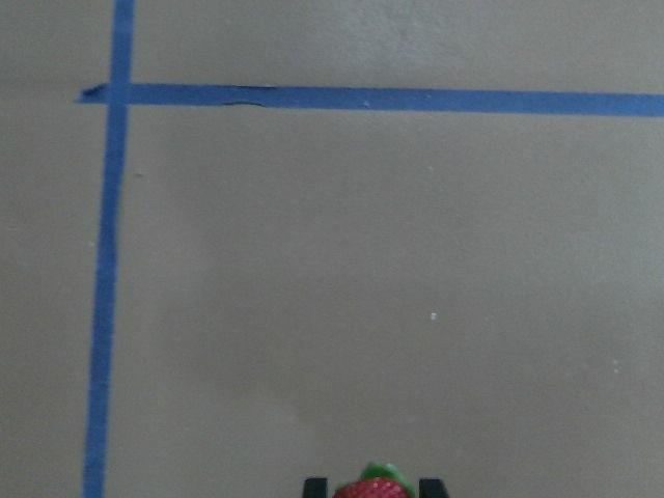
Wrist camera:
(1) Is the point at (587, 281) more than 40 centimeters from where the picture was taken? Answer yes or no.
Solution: no
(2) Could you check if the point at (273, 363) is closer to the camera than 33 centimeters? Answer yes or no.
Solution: yes
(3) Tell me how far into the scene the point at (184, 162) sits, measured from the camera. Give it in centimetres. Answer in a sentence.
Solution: That's 21.5 centimeters.
